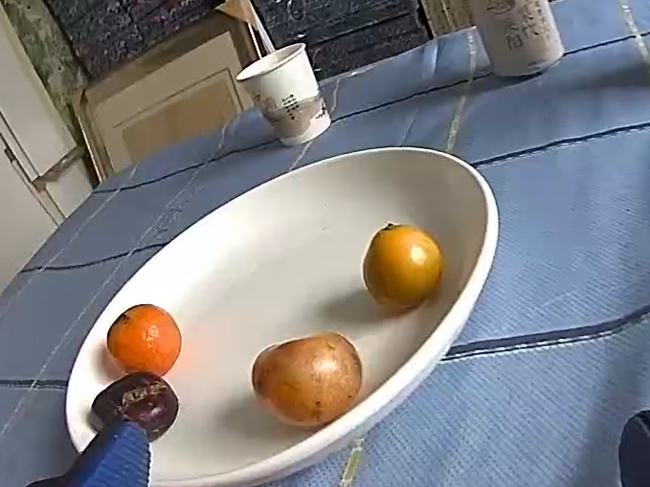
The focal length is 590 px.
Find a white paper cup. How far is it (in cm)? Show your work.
Location: (284, 86)
Opposite edges: (261, 111), (317, 82)
Size in the image = sqrt((317 - 261)^2 + (111 - 82)^2) = 63 px
Physical size ≈ 6.0 cm
Distance = focal length * physical size / size in the image = 590 * 6.0 / 63 = 56.2 cm
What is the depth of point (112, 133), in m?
1.53
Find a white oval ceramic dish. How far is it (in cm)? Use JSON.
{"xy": [263, 272], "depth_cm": 37.6}
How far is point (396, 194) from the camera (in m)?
0.36
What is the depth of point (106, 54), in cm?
157.6
